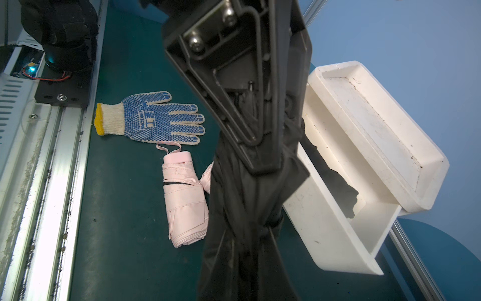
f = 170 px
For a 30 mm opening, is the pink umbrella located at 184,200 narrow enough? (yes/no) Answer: no
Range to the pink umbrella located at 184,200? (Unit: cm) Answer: 31
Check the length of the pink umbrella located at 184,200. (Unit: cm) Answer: 20
